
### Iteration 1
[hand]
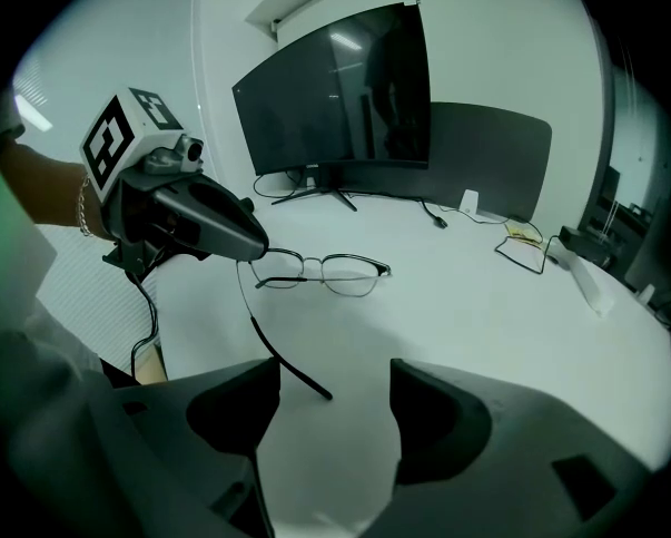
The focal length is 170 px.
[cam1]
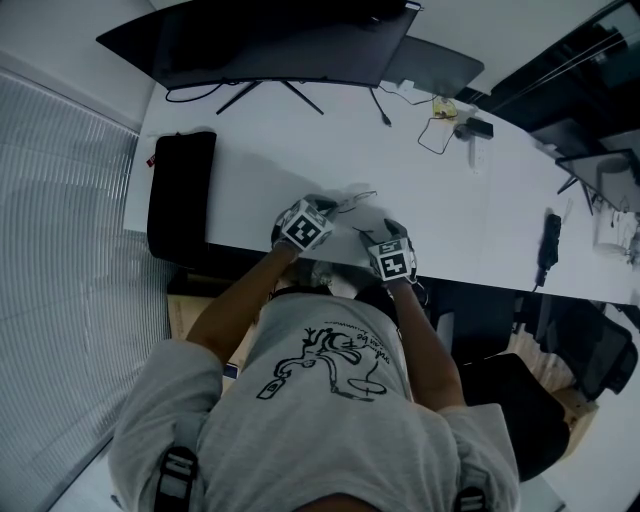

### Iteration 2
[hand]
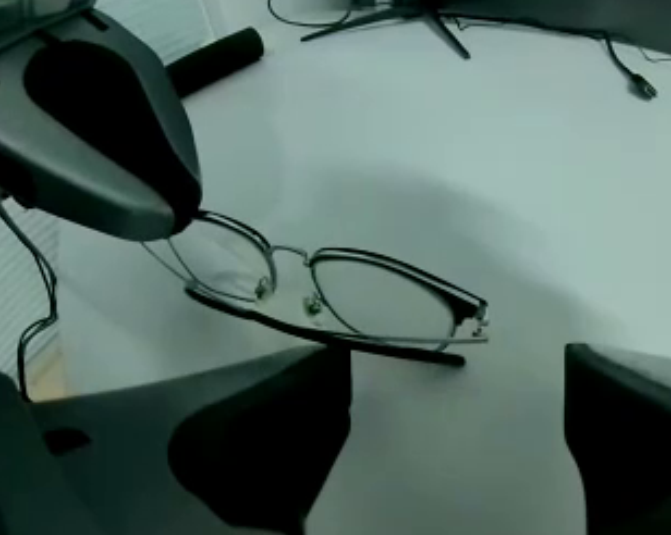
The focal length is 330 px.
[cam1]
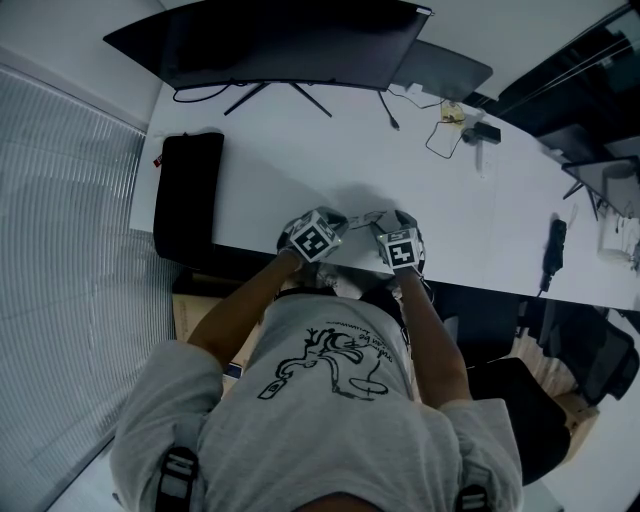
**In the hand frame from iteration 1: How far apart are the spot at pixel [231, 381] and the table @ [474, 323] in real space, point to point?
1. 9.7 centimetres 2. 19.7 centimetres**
2. 19.7 centimetres

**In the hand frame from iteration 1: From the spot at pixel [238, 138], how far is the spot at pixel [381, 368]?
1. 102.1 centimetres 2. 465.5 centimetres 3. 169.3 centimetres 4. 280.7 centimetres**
1. 102.1 centimetres

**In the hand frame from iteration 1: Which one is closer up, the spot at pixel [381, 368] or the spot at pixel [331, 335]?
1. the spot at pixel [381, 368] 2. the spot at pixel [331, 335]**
1. the spot at pixel [381, 368]

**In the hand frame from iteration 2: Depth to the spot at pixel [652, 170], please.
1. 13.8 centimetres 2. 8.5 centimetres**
1. 13.8 centimetres

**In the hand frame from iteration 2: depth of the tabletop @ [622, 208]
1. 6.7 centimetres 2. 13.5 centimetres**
2. 13.5 centimetres

